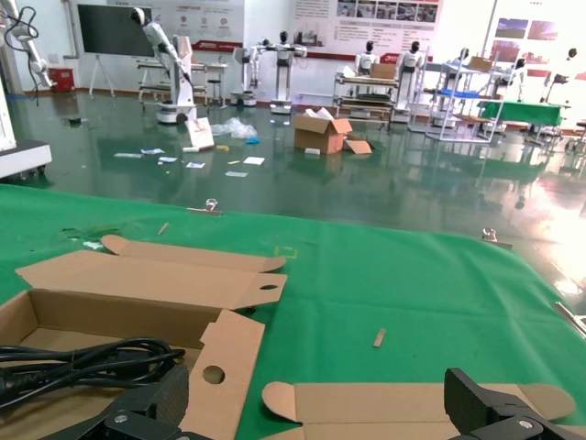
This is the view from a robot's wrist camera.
Query: I want the one farther from the camera, point <82, 337> or point <173, 180>. Use a full sentence.
Result: Given point <82, 337> and point <173, 180>, the farther one from the lens is point <173, 180>.
Query: How far is point <173, 180> to point <82, 337>? Use a full sentence.
Result: A string stretched from point <173, 180> to point <82, 337> would measure 2.99 m.
Query: Distance of point <12, 156> relative to point <202, 414>? Tell me briefly.
Result: Between point <202, 414> and point <12, 156>, the distance is 3.23 m.
Query: At what distance from the camera does point <76, 81> appear? Use a full sentence.
Result: The distance from the camera to point <76, 81> comes out to 6.17 m.
Query: What is the depth value of point <12, 156>? Tell me briefly.
Result: Point <12, 156> sits 2.69 m from the camera.
Query: Can you tell how far point <362, 189> is from the camera? Use a full sentence.
Result: From the viewpoint of this photo, point <362, 189> is 3.35 m away.
Query: Looking at this photo, what's the depth of point <353, 90>? Use a full sentence.
Result: Relative to the camera, point <353, 90> sits at a depth of 5.88 m.
Query: For this image, is point <202, 414> less than 0.4 m away from the camera? Answer yes or no.
Result: Yes.
